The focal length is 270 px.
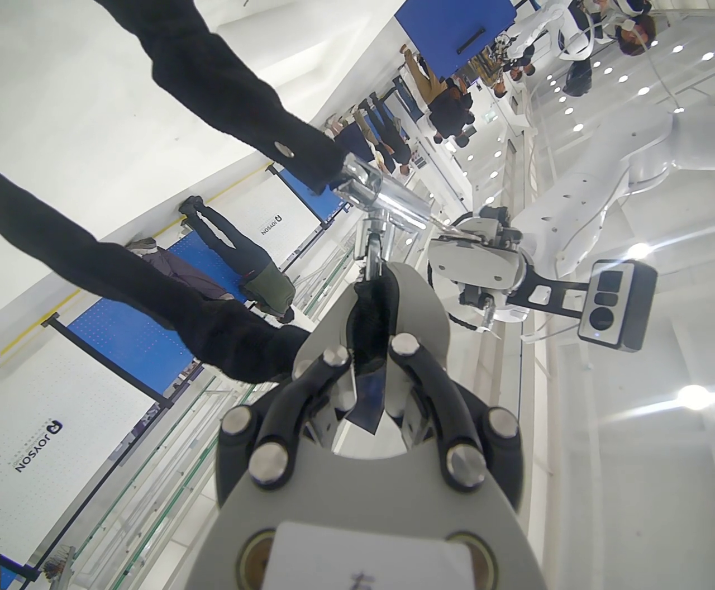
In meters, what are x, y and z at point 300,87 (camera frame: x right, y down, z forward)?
(-0.127, -0.332, 0.457)

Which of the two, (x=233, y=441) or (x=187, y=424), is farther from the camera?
(x=187, y=424)

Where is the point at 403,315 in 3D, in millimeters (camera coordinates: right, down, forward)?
(11, 13, 93)

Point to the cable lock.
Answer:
(391, 195)

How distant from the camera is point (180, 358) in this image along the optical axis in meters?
2.43

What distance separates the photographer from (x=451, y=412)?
6.2cm

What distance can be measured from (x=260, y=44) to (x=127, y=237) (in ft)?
8.37

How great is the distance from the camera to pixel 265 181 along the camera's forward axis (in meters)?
3.63

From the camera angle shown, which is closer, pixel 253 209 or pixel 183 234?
pixel 183 234

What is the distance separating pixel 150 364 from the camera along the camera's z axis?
2.28m

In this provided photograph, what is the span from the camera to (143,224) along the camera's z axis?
2.08 meters

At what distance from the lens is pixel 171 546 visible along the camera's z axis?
3.37 metres

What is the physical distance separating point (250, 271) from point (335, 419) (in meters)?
2.74

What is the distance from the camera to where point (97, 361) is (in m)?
2.07

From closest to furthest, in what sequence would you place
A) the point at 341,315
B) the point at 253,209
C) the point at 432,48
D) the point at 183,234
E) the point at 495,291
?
the point at 341,315
the point at 495,291
the point at 432,48
the point at 183,234
the point at 253,209

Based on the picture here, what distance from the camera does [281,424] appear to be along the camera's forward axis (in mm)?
62

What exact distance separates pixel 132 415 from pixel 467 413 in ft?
10.38

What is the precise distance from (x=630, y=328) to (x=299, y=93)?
1.798ft
